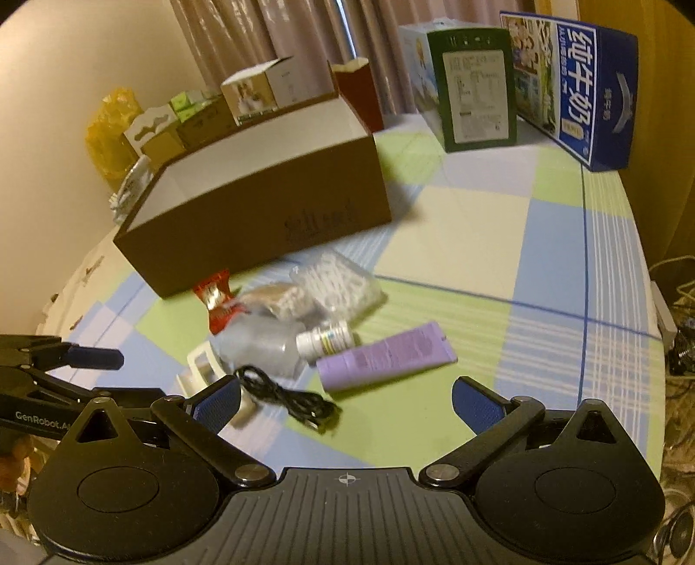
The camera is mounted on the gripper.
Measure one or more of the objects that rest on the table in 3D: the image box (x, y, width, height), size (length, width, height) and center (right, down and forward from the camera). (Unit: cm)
1. black coiled cable: [233, 365, 106, 67]; [10.0, 2.4, 2.0]; [-5.4, 9.7, 25.9] cm
2. purple tube: [316, 322, 141, 70]; [10.8, 3.7, 2.7]; [3.2, 6.2, 25.6] cm
3. clear plastic bottle: [214, 313, 92, 65]; [8.5, 4.9, 3.2]; [-8.0, 6.0, 29.4] cm
4. clear plastic bag: [238, 282, 78, 39]; [7.7, 3.6, 3.8]; [-6.7, 2.3, 32.0] cm

